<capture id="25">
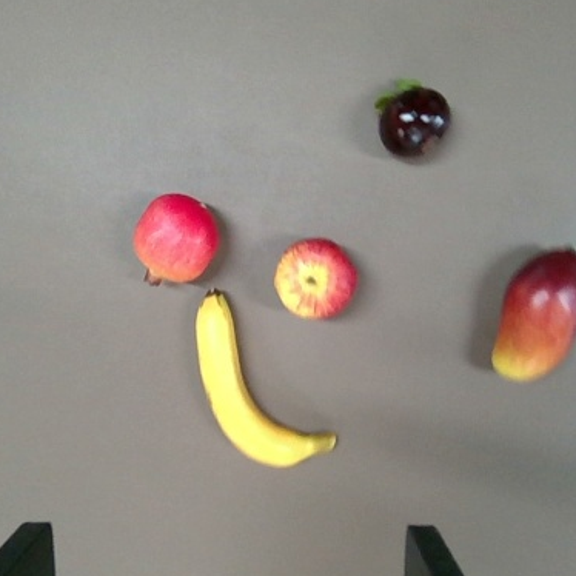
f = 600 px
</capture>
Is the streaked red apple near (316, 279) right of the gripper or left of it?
Right.

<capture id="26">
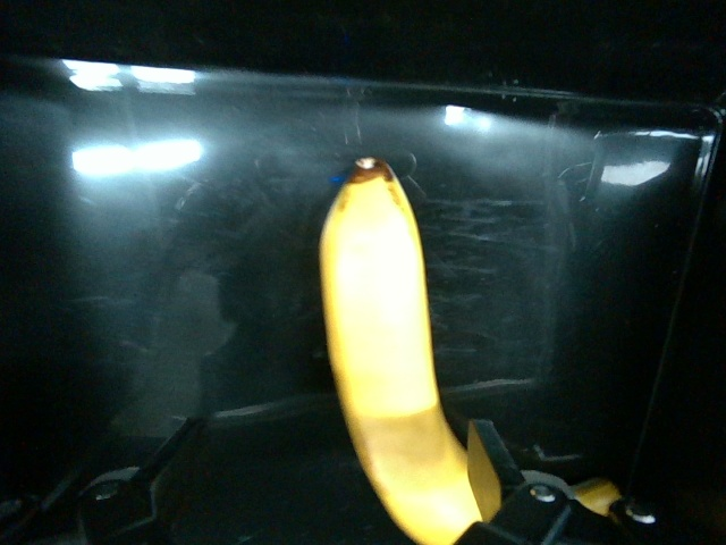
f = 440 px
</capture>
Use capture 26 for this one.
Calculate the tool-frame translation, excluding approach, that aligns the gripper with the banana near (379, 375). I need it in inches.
0.6 inches to the right; 1.2 inches up.

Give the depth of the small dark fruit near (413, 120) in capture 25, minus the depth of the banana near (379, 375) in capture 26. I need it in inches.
13.8 inches.

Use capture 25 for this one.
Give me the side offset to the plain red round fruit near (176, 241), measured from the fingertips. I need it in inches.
2.7 inches to the left.

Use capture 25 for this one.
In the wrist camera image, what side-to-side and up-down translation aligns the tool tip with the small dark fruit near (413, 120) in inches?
5.2 inches to the right; 8.2 inches up.

